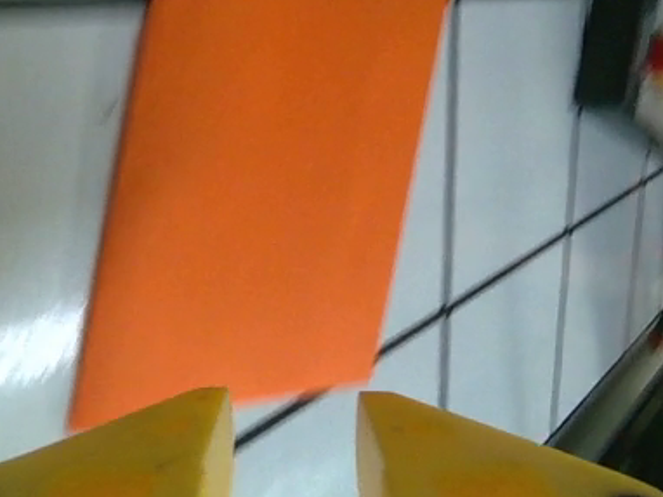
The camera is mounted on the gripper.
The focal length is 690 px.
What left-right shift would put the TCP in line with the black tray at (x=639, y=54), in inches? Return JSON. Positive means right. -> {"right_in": 5.5}
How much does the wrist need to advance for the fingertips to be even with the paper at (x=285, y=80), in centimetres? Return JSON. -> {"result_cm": 7.7}
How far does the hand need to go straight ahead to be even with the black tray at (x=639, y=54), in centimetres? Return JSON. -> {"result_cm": 19.5}
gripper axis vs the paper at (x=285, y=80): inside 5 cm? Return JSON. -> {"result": true}
